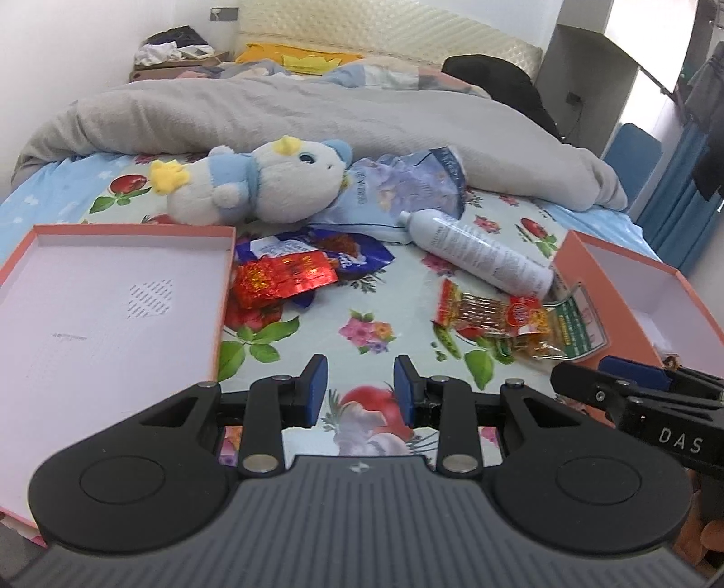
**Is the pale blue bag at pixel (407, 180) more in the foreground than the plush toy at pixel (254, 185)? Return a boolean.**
False

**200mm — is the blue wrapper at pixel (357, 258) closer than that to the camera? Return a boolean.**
False

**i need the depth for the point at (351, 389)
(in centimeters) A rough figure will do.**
29cm

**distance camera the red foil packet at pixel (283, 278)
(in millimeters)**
339mm

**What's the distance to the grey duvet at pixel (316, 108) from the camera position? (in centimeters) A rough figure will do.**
66cm

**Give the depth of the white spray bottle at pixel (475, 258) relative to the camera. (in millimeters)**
431mm

